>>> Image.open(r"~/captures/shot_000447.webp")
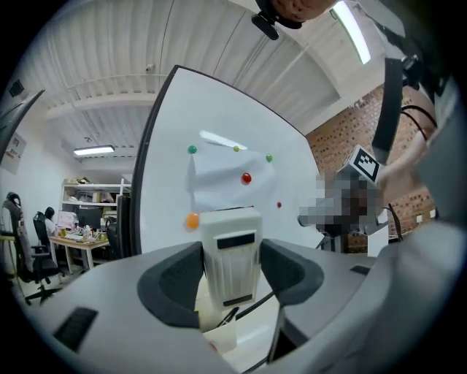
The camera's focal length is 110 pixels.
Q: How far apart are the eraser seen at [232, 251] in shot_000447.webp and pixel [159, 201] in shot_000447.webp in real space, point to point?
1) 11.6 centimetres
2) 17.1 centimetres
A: 2) 17.1 centimetres
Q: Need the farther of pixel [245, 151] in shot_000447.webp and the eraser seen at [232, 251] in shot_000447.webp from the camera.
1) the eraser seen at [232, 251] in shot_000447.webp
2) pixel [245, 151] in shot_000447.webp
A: 2) pixel [245, 151] in shot_000447.webp
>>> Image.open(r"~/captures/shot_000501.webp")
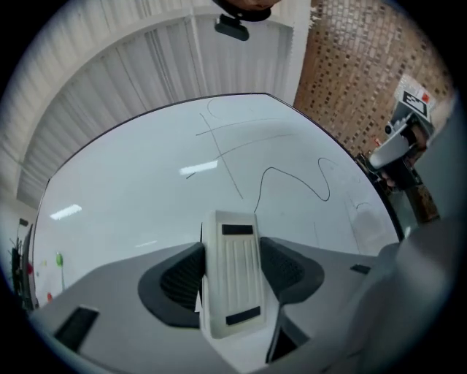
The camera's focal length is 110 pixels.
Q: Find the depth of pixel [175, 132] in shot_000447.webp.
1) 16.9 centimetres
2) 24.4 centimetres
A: 2) 24.4 centimetres
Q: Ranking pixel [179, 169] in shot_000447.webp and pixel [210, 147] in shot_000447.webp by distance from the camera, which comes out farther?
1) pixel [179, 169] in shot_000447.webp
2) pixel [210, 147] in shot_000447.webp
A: 2) pixel [210, 147] in shot_000447.webp
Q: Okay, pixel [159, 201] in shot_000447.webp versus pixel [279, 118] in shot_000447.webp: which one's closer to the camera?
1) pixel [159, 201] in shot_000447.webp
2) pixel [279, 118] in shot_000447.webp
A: 1) pixel [159, 201] in shot_000447.webp
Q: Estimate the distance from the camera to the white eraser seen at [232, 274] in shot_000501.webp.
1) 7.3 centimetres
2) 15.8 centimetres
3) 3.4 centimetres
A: 1) 7.3 centimetres
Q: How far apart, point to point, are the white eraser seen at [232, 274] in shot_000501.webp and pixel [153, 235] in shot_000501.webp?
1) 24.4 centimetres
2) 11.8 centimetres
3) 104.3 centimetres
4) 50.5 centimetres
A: 2) 11.8 centimetres
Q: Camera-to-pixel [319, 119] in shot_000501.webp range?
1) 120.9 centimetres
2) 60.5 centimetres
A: 1) 120.9 centimetres
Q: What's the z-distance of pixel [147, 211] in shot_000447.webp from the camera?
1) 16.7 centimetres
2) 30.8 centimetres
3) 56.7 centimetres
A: 1) 16.7 centimetres
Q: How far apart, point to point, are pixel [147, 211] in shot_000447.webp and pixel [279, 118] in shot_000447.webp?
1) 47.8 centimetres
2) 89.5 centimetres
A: 2) 89.5 centimetres
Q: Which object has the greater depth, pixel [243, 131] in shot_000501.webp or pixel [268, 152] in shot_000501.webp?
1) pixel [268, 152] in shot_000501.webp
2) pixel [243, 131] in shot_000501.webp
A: 2) pixel [243, 131] in shot_000501.webp
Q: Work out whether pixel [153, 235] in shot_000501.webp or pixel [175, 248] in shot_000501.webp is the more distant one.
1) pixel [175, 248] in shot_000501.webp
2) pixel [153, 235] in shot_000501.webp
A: 2) pixel [153, 235] in shot_000501.webp
